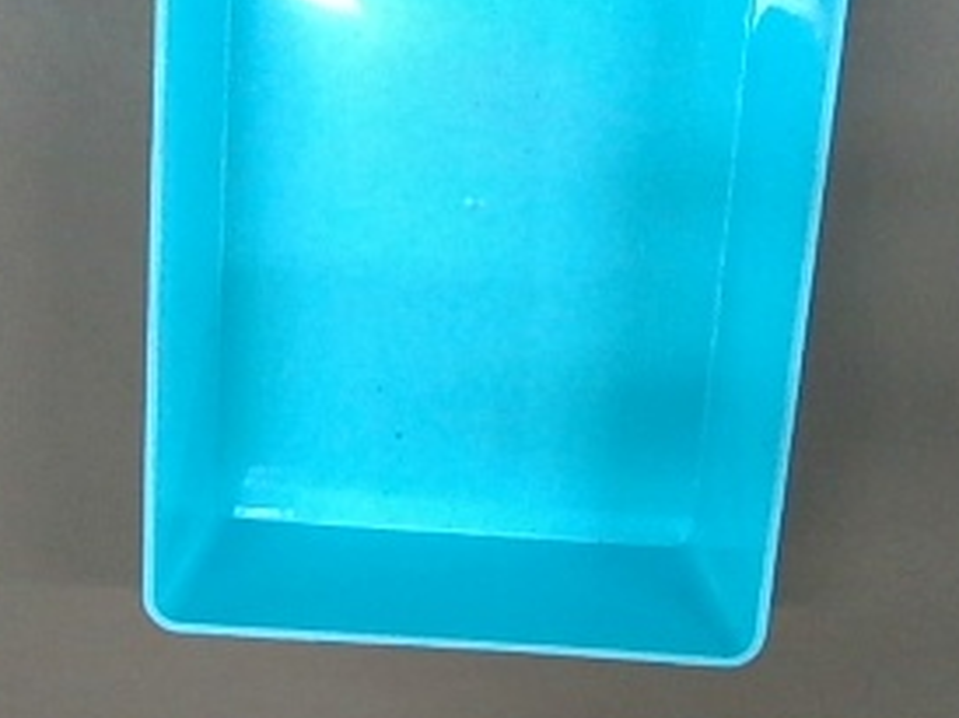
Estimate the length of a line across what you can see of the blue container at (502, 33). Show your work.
Physical size ≈ 24.7 cm
Edges: (157, 193), (817, 230)
Apparent size = √((817 - 157)² + (230 - 193)²) = 661 px
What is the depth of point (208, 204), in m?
0.568
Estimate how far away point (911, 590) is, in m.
0.625
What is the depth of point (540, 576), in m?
0.584
